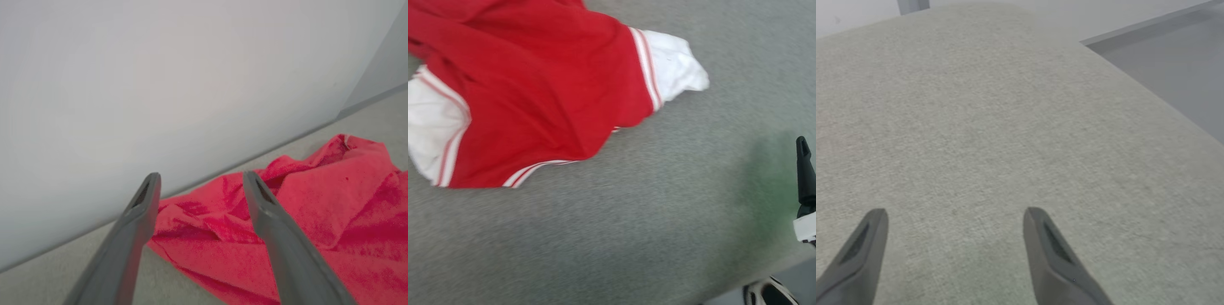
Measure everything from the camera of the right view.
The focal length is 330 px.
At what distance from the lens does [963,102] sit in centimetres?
26.8

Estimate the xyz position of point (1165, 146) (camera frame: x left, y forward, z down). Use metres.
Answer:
(-0.100, 0.259, -0.004)

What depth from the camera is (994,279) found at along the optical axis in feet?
0.572

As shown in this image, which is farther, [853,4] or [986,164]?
[853,4]

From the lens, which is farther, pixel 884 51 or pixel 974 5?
pixel 974 5

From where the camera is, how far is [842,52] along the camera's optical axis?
317 mm

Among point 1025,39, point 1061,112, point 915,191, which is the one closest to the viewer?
point 915,191

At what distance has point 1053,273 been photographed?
8.5 cm

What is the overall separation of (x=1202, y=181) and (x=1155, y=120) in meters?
0.060

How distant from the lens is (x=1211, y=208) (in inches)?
8.87

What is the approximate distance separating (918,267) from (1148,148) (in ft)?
0.575

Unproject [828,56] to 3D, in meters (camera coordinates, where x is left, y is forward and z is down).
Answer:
(0.195, 0.312, -0.100)

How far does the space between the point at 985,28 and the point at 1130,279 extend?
28.8 centimetres

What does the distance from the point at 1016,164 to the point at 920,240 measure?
8.2cm

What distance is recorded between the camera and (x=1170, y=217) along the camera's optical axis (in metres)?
0.216

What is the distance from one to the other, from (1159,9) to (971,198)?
0.956m

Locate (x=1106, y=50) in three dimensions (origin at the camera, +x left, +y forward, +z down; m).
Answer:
(-0.254, 1.091, -0.309)

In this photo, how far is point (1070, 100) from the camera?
0.934 feet

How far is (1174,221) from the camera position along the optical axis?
0.214 metres

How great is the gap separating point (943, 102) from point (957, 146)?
0.052 meters

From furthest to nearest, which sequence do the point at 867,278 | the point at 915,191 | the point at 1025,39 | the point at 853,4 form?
the point at 853,4 > the point at 1025,39 > the point at 915,191 > the point at 867,278

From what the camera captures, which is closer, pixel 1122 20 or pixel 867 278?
pixel 867 278

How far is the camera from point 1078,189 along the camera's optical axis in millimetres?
221
